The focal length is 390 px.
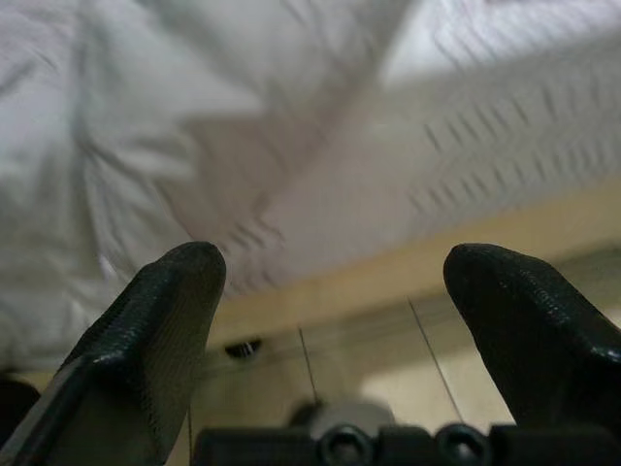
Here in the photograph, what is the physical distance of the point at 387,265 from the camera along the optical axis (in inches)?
16.71

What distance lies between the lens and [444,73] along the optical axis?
29.3 centimetres

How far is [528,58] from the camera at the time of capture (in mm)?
301

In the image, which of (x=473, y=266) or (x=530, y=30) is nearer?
(x=473, y=266)

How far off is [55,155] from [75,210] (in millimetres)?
38

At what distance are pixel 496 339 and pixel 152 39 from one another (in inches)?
8.86

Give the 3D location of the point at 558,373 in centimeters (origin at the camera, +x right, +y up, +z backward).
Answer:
(4.0, -2.3, -6.4)

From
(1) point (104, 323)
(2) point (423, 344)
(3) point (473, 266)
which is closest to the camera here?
(1) point (104, 323)

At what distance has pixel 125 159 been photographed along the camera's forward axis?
0.743 ft

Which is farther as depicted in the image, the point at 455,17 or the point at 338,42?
the point at 455,17

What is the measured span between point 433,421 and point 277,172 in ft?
1.603

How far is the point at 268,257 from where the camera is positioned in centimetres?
36.4

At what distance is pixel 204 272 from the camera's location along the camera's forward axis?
3.49 inches

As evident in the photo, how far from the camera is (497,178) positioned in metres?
0.370

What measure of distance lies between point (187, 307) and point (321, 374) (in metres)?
0.586

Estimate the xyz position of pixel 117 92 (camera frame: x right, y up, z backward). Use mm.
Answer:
(-104, 75, -213)

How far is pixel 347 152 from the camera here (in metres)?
0.311
